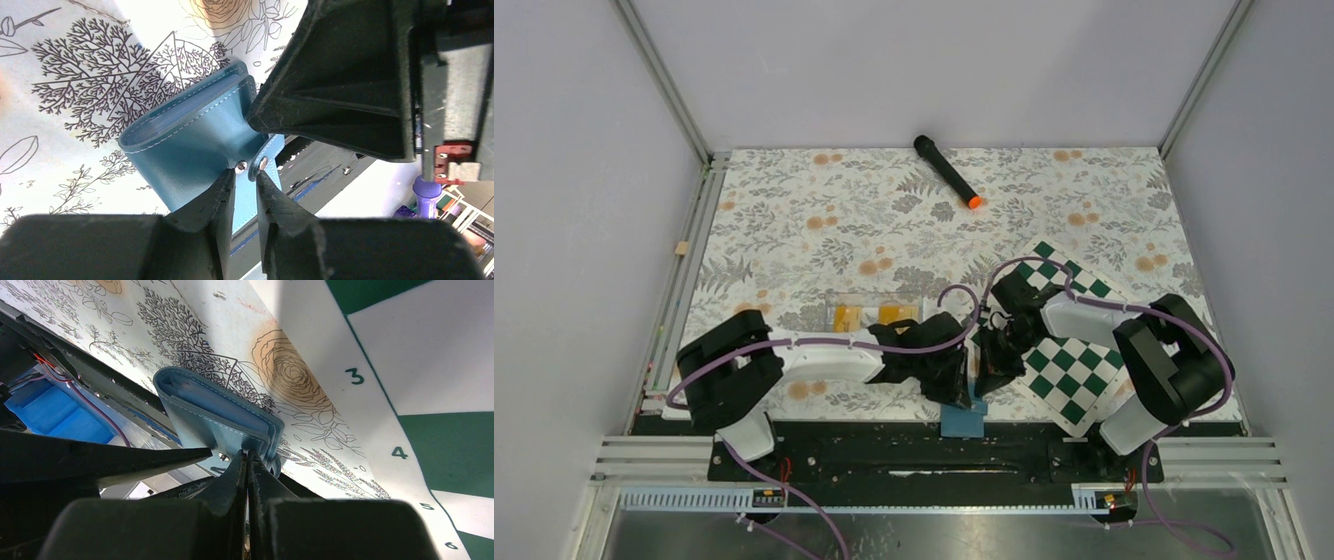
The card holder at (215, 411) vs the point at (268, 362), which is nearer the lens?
The point at (268, 362)
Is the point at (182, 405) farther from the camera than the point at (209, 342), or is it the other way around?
The point at (182, 405)
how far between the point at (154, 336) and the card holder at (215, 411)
53mm
